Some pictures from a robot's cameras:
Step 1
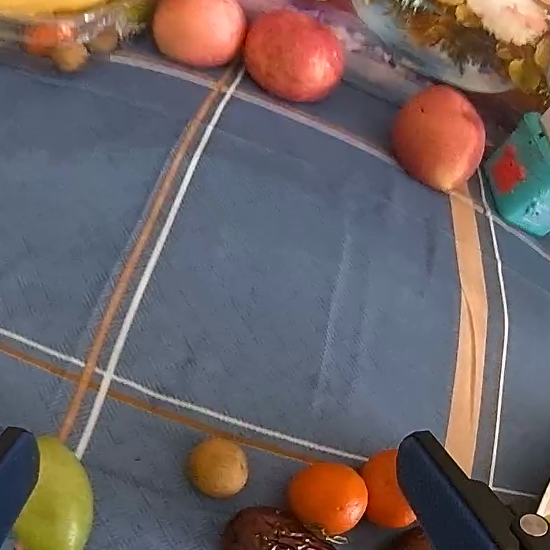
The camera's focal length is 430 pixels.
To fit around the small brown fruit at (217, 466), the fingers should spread 2.6 cm.
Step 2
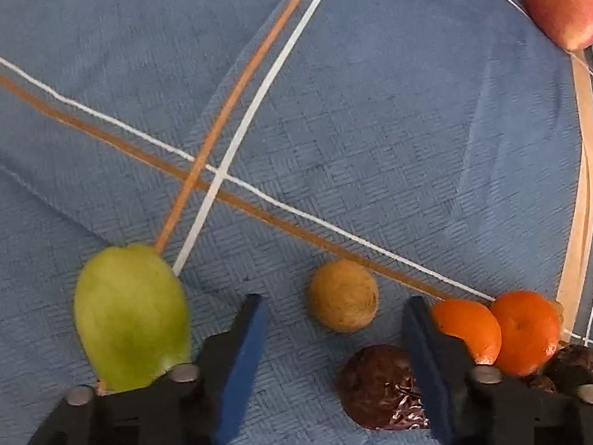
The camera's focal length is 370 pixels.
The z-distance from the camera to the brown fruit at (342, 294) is 12.0 cm.
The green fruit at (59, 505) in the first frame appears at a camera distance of 13.8 cm.
